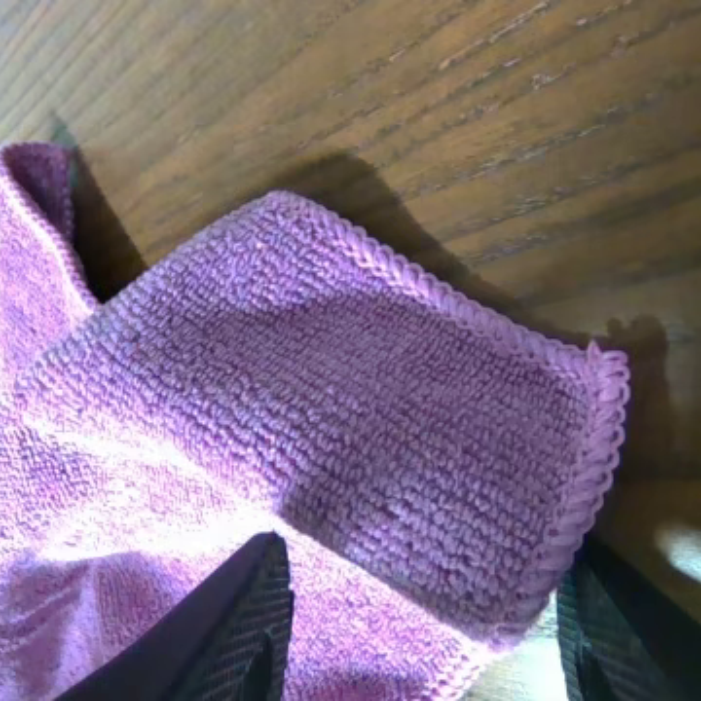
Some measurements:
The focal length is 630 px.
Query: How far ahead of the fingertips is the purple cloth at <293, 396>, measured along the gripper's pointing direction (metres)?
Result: About 0.010 m.
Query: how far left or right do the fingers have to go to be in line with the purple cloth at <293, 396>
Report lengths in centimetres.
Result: For the purple cloth at <293, 396>: 1.8 cm to the left.
